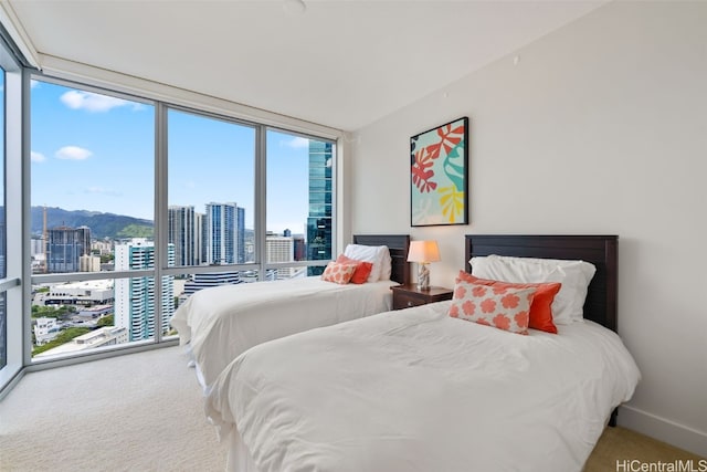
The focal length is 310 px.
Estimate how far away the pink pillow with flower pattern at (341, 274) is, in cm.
334.9
